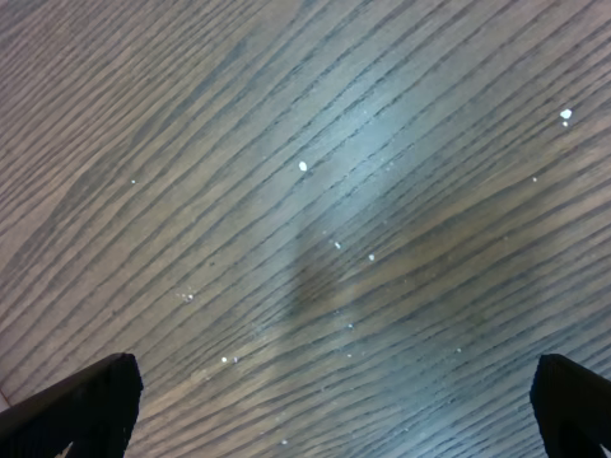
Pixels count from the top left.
How far is the point at column 259, row 130 from me, looking through this camera? Answer in millimetres. -> 199 mm
Could you estimate how far the point at column 189, row 220 is from the camera? Answer in millimetres. -> 212 mm
How far is the point at column 495, row 370 from me, looking through this camera? Answer in millimetres. -> 185 mm
Next, the distance between the point at column 434, row 178 and the point at column 217, row 219. Answer in millimetres. -> 107 mm
